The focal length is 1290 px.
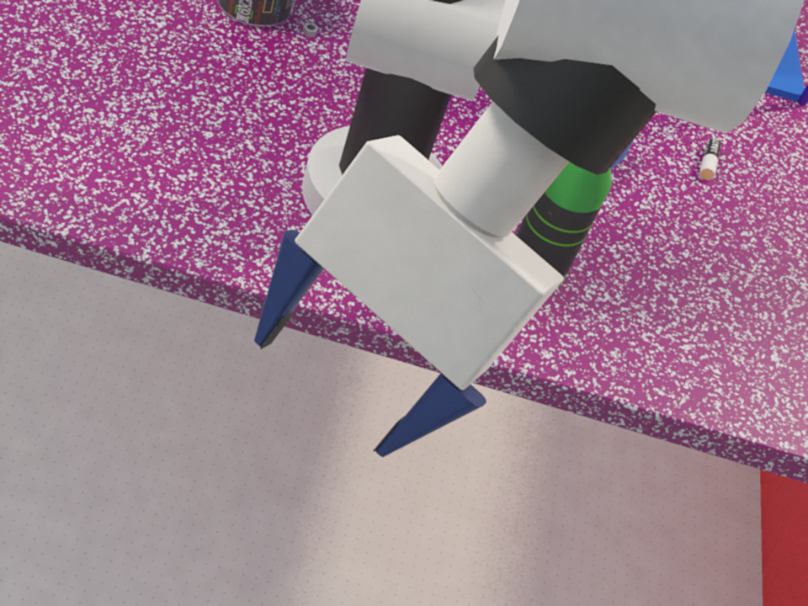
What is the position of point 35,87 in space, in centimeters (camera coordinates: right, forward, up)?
(-31.4, 110.0, 18.3)

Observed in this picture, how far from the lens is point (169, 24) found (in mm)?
1198

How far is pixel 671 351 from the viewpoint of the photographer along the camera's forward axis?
1.080 m

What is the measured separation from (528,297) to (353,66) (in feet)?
2.376

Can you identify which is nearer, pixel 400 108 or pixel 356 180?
pixel 356 180

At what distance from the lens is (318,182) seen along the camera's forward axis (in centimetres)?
105.9

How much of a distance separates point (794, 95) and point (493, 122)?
0.917m

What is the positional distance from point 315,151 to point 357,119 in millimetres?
70

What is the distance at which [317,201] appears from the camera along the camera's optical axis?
106.2 centimetres

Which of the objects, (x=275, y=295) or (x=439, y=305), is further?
(x=275, y=295)

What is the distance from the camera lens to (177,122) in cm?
111.5

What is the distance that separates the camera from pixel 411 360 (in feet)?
3.396

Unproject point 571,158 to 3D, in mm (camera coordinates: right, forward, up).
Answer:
(67, 518, 58)

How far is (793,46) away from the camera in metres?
1.417

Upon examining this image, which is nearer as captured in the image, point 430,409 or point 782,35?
point 782,35

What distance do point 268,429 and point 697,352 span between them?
917mm

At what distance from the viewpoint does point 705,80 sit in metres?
0.494
